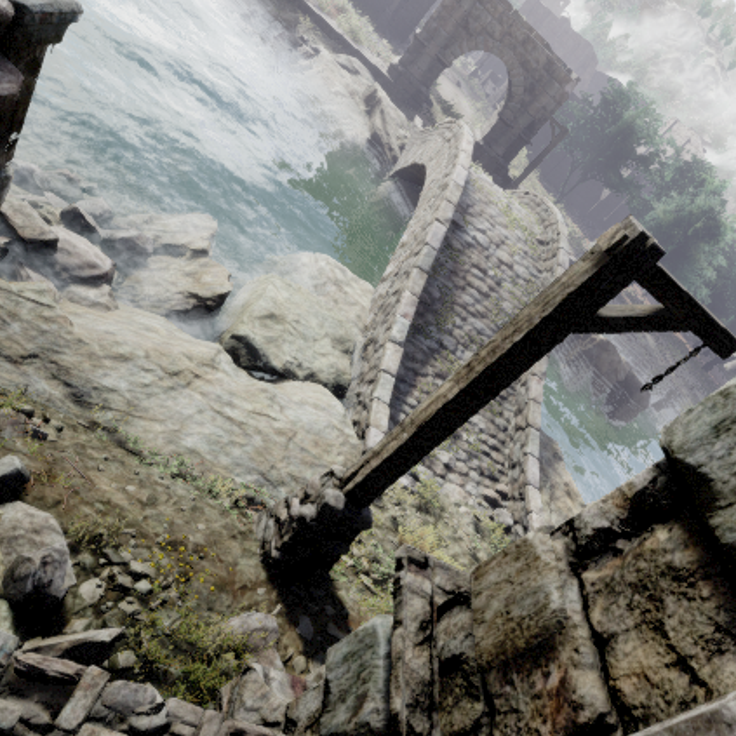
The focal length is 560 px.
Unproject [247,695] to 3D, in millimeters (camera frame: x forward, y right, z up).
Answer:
(4052, -801, -2241)

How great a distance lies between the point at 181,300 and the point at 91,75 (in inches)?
358

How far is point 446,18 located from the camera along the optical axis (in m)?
25.4

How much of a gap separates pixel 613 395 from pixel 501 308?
1414cm

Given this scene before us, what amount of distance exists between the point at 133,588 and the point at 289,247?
457 inches

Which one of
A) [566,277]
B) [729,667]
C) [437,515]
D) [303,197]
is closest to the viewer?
[729,667]

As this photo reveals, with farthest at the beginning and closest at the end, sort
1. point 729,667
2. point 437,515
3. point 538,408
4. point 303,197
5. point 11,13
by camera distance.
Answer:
point 303,197, point 538,408, point 437,515, point 11,13, point 729,667

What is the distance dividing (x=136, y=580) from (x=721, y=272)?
144 feet

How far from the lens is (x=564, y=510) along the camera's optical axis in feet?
40.9

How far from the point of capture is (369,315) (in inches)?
498

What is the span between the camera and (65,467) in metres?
5.28

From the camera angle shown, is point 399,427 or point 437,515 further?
point 437,515

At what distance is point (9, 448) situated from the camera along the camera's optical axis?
5.07m

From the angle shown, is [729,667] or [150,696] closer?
[729,667]

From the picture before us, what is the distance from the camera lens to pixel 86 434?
6250mm

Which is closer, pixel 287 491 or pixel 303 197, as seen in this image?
pixel 287 491

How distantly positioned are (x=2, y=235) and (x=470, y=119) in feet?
108

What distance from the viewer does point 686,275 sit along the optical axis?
31839 mm

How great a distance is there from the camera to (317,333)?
10.7m

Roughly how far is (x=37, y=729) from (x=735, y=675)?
2.98 metres

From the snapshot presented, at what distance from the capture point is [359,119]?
73.5 ft

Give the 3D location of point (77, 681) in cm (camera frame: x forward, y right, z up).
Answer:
(299, -141, -153)

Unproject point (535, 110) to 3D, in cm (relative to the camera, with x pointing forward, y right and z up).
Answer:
(2680, 846, 1304)
